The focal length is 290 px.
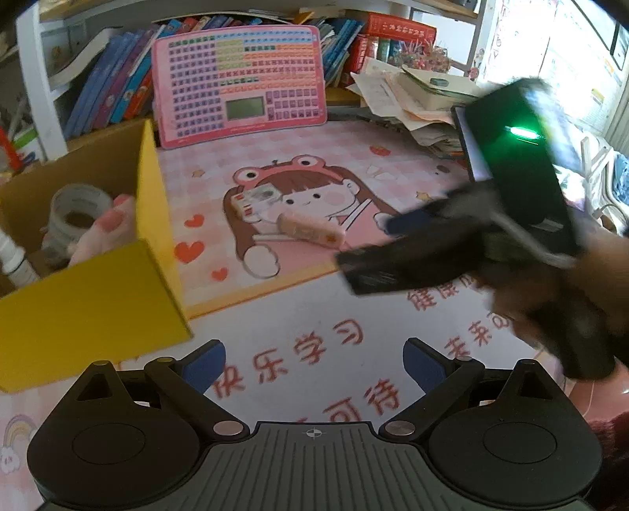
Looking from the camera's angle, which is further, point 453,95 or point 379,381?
point 453,95

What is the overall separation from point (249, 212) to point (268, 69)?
1.047 ft

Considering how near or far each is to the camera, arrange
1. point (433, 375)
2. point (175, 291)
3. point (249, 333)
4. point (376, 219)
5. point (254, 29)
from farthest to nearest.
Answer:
point (254, 29) > point (376, 219) > point (249, 333) > point (175, 291) > point (433, 375)

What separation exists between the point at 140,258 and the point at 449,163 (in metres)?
0.52

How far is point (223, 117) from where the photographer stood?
451 mm

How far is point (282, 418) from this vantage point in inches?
7.86

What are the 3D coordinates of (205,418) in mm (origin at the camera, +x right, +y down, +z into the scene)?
(-27, 36, 63)

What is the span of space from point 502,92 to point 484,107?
0.01 m

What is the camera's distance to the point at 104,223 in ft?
0.66

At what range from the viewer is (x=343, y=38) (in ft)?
1.63

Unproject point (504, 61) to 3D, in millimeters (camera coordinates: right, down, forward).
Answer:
(851, -946, 855)

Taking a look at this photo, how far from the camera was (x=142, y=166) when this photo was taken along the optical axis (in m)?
0.19

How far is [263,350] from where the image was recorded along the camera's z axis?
0.23m

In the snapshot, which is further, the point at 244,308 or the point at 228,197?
the point at 228,197

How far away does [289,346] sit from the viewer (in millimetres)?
239

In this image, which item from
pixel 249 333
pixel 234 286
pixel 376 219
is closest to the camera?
pixel 249 333

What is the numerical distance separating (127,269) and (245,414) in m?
0.13

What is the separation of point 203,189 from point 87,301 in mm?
256

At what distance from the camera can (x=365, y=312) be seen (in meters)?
0.27

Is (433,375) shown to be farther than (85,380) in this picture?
Yes

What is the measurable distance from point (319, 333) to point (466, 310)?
6.14 inches

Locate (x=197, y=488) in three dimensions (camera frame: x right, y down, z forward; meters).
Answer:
(-0.022, 0.040, 0.040)

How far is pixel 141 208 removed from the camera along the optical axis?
158 mm
